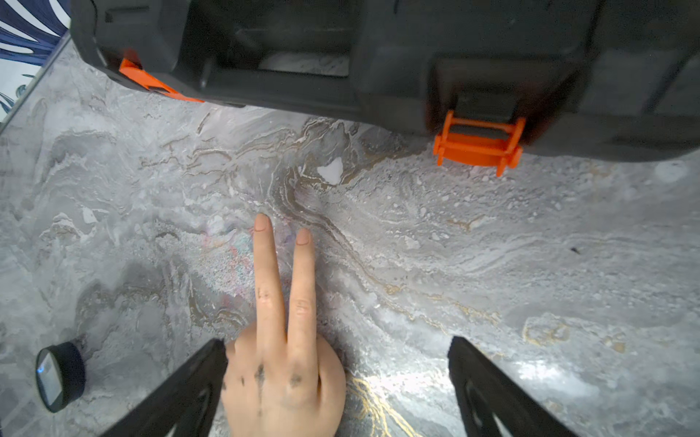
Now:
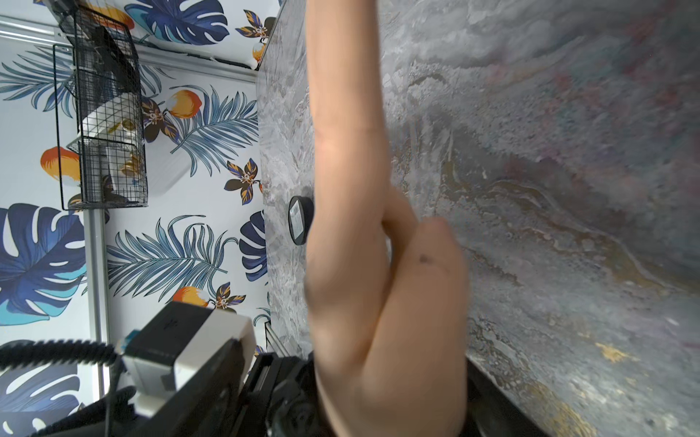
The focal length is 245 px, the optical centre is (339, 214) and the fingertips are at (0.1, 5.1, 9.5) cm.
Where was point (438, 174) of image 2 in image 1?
[188, 307]
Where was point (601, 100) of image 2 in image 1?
[249, 263]
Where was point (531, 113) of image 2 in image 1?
[225, 267]
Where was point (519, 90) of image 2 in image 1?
[217, 252]
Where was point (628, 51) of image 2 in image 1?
[251, 241]
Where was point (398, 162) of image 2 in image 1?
[158, 298]
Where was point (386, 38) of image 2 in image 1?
[132, 195]
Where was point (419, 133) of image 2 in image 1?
[169, 275]
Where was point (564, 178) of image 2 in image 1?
[246, 306]
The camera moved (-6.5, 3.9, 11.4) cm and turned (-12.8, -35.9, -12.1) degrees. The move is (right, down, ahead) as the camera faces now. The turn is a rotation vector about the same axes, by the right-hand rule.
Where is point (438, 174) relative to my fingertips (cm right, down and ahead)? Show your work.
In image 1: (188, 307)
Lens distortion: small
Corrected for the turn = (188, 307) rotated by (12.8, 35.9, 12.1) degrees = (352, 226)
Disparity in x = 352 - 438 = -86 px
Pixels from centre = 352 - 339 = 13 px
Depth = (focal length * move right - pixels from centre * move ahead) / disparity = (245 * (-6.5) - 13 * 11.4) / (-86) = (-1592.5 - 148.2) / (-86) = -1740.7 / (-86) = 20.2 cm
Right of the camera: about 8.2 cm
Down from the camera: about -3.0 cm
From the fingertips = (right, down, depth) - fingertips = (8.2, -3.0, 20.2) - (0.1, 5.1, 9.5) = (8.1, -8.1, 10.7) cm
Between the fingers? no
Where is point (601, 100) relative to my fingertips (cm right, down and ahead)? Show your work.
In image 1: (249, 263)
Lens distortion: small
Corrected for the turn = (249, 263) rotated by (12.8, 35.9, 12.1) degrees = (406, 203)
Disparity in x = 406 - 601 = -195 px
Pixels from centre = 406 - 339 = 67 px
Depth = (focal length * move right - pixels from centre * move ahead) / disparity = (245 * (-6.5) - 67 * 11.4) / (-195) = (-1592.5 - 763.8) / (-195) = -2356.3 / (-195) = 12.1 cm
Right of the camera: about 13.0 cm
Down from the camera: about -5.2 cm
From the fingertips = (right, down, depth) - fingertips = (13.0, -5.2, 12.1) - (0.1, 5.1, 9.5) = (12.9, -10.3, 2.6) cm
Between the fingers? no
